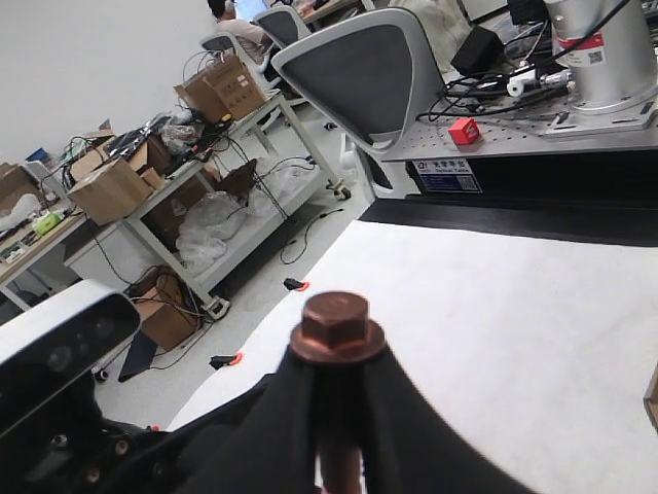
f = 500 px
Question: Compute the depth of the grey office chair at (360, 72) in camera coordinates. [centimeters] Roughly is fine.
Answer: ~129 centimeters

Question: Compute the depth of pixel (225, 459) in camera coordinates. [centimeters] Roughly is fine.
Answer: ~7 centimeters

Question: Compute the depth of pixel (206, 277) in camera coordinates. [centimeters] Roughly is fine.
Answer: ~239 centimeters

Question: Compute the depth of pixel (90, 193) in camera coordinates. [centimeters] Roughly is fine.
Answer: ~223 centimeters

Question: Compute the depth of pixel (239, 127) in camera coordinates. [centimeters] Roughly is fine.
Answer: ~248 centimeters

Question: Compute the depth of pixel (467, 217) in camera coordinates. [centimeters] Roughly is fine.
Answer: ~74 centimeters

